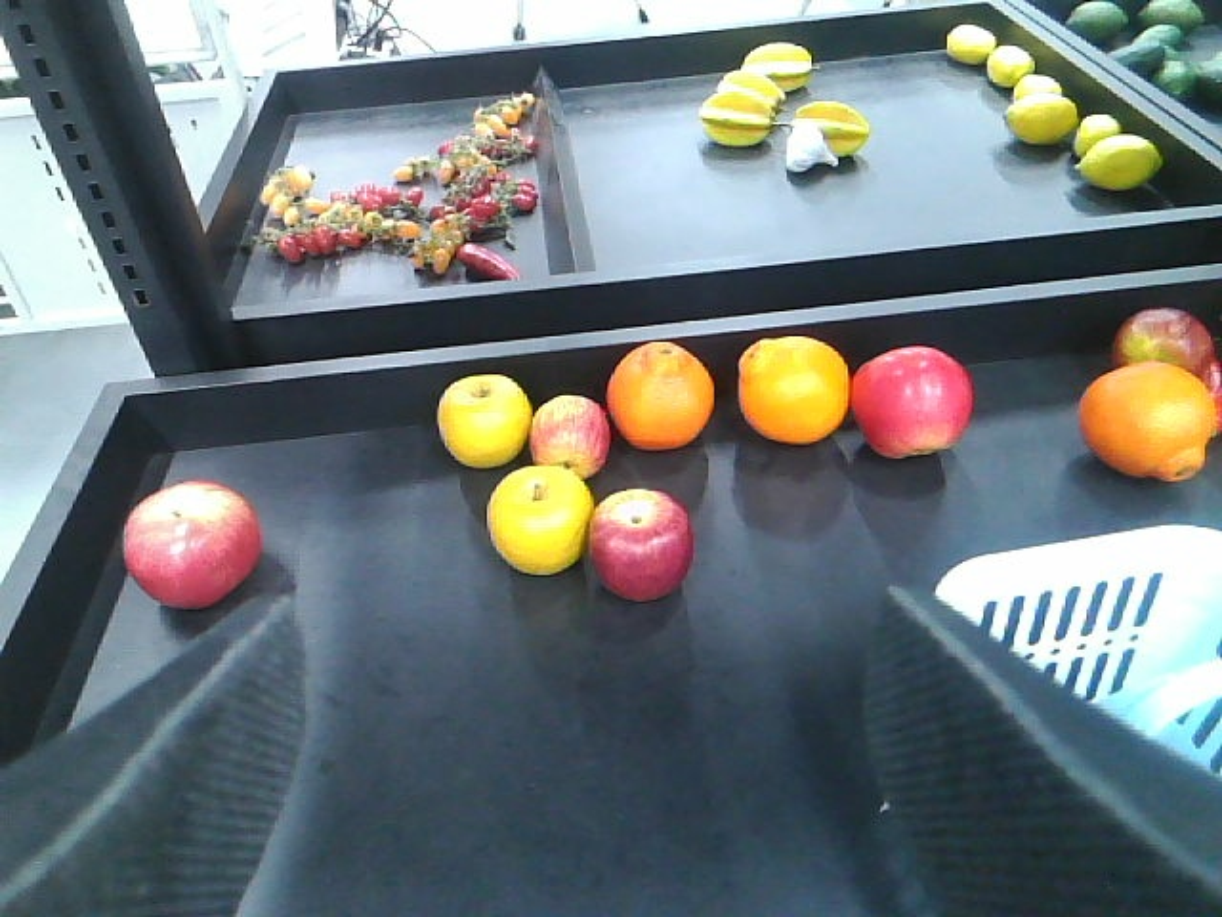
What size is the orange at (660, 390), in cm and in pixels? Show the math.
True size: about 8.9 cm
Endpoints: (660, 342), (660, 449)
Size in the image = 449 - 342 = 107 px
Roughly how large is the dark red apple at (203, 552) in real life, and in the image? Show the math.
True size: about 9.0 cm
Endpoints: (147, 496), (236, 585)
Size in the image = sqrt((236 - 147)^2 + (585 - 496)^2) = 126 px
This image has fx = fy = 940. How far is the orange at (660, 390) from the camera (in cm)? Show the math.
Distance = focal length * true size / size in the image = 940 * 8.9 / 107 = 78.2 cm
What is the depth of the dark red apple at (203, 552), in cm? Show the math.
Distance = focal length * true size / size in the image = 940 * 9.0 / 126 = 67.1 cm
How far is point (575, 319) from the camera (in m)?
0.922
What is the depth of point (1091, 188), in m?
1.118
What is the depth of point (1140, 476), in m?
0.752
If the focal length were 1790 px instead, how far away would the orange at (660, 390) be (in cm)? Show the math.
Distance = focal length * true size / size in the image = 1790 * 8.9 / 107 = 148.9 cm
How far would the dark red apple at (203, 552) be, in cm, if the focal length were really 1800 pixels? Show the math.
Distance = focal length * true size / size in the image = 1800 * 9.0 / 126 = 128.6 cm
